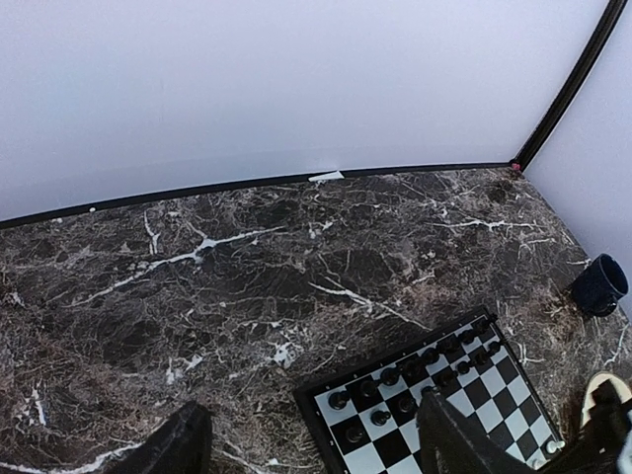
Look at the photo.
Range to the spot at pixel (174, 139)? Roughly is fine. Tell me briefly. Somewhere near 40 cm.
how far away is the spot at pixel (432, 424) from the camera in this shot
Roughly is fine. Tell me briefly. Depth: 8 cm.
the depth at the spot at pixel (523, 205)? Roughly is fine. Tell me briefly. It's about 62 cm away.
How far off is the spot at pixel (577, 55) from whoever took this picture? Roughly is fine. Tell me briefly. It's roughly 53 cm from the lens.
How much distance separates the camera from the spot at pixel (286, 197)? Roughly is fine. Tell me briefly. That's 48 cm.
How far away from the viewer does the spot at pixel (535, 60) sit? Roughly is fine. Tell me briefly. The depth is 51 cm.
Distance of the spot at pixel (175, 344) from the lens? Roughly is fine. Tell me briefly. Its depth is about 32 cm.
